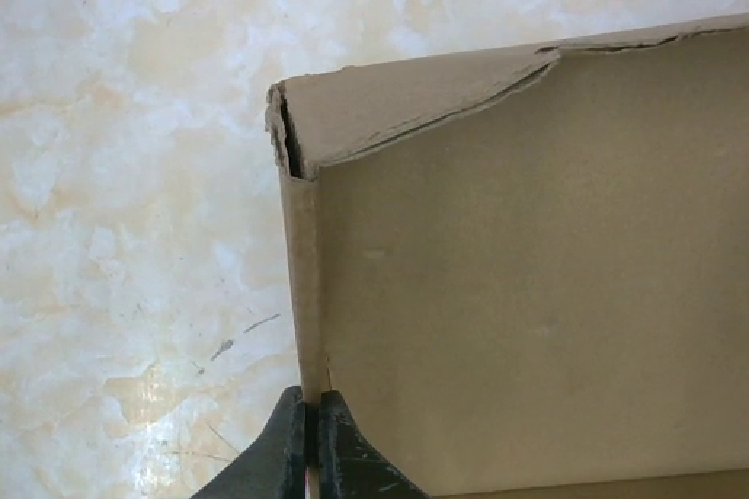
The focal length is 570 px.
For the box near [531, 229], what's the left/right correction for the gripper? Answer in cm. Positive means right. 8.8
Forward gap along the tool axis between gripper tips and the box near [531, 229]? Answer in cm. 10.7
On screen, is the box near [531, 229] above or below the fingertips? above
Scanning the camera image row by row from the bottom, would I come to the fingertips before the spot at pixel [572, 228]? yes
